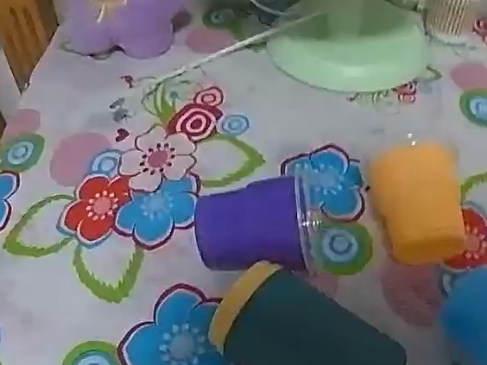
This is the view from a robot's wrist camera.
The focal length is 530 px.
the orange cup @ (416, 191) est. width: 6 centimetres
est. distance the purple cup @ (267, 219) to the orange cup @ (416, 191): 11 centimetres
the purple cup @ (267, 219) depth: 34 centimetres
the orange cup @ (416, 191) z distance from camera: 37 centimetres
